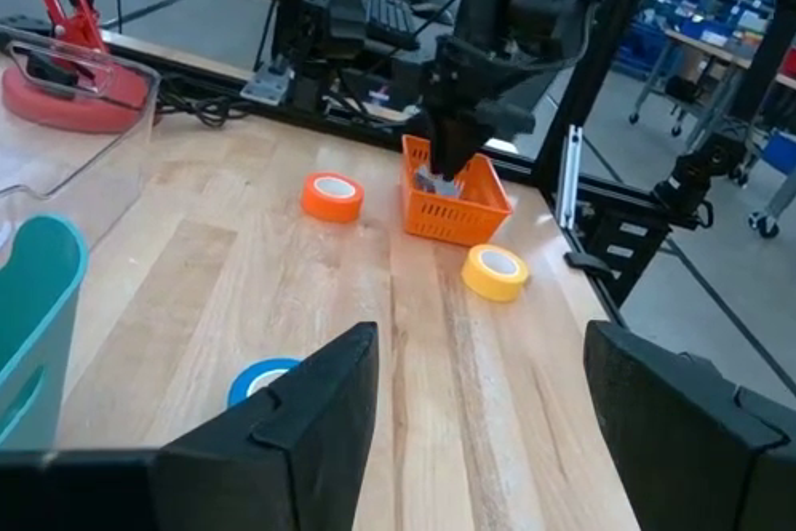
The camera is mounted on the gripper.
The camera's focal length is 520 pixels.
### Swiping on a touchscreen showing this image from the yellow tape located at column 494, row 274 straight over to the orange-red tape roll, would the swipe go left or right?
left

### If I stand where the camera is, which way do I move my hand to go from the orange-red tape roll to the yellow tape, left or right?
right

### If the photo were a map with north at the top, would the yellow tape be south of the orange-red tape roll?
yes

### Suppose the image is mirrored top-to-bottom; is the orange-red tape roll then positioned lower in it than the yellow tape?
yes

